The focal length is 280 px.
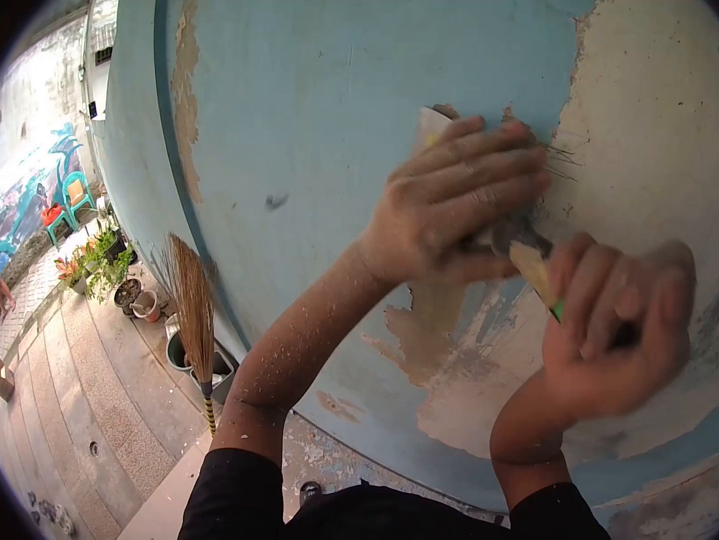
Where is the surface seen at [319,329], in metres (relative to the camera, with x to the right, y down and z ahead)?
(-0.036, 0.054, 0.246)

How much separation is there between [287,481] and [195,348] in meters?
0.919

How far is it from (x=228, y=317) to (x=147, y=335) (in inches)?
56.36

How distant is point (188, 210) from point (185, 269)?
10.27 inches

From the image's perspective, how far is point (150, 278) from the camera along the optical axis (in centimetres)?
214.7

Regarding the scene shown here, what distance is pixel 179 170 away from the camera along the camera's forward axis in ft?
1.668

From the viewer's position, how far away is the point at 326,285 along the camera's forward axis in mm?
246

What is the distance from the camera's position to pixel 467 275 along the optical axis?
18.2 centimetres

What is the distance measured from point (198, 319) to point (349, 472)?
110.4cm

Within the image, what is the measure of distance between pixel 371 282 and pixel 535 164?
153 mm

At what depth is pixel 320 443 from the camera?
1.305m

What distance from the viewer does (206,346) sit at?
86.3 cm

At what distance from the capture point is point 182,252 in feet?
2.408

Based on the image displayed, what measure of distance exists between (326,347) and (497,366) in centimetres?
22.3

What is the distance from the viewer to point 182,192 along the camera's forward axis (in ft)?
1.782

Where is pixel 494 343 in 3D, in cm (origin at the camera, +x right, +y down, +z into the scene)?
(15.9, 8.8, 29.2)

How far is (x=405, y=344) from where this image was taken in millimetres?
396

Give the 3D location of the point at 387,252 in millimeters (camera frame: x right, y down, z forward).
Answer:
(21, -13, 204)
